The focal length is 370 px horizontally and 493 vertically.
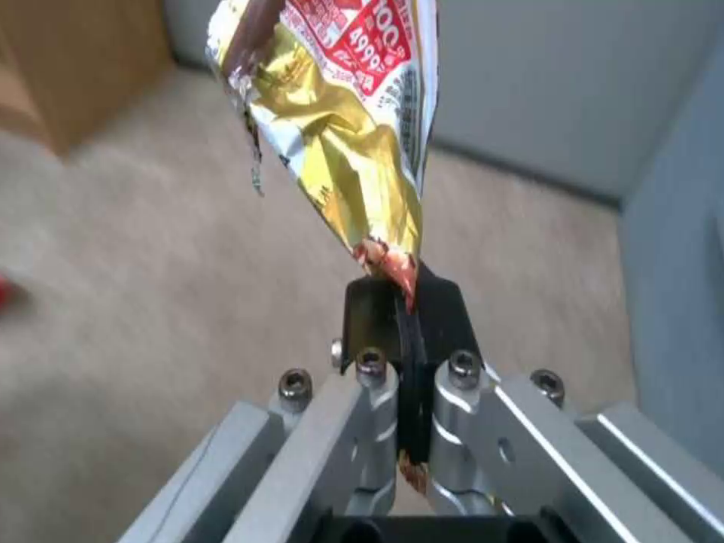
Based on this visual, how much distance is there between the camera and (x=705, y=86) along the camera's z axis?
0.500m

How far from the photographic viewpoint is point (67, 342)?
48.2 centimetres

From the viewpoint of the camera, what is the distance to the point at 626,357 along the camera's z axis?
0.525m

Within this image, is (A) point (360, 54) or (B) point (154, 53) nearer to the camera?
(A) point (360, 54)

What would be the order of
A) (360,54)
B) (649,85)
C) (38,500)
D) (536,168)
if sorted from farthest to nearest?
(536,168), (649,85), (38,500), (360,54)

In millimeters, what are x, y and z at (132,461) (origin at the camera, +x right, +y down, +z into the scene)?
(-252, 157, 408)

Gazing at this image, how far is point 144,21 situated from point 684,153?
0.929 meters

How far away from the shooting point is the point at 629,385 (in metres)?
0.499

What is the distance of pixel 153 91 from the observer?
795 millimetres

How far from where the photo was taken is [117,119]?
73.1 cm

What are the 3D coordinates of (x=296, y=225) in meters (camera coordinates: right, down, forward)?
(-0.112, -0.059, 0.635)

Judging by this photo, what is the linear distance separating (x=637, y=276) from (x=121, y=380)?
2.354 ft

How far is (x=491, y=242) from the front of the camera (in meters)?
0.643

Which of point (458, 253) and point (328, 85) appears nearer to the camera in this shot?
point (328, 85)

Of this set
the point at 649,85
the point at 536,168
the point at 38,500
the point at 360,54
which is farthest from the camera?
the point at 536,168

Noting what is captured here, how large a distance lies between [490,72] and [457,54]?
6.1 centimetres

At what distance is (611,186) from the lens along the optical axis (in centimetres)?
66.2

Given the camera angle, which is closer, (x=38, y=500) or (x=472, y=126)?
(x=38, y=500)

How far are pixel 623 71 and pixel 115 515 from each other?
0.787m

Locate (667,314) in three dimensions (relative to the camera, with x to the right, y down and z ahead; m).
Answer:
(0.374, 0.040, 0.452)

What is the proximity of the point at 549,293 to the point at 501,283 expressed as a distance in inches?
3.00

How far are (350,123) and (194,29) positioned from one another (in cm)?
85.2

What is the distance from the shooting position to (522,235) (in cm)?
65.9
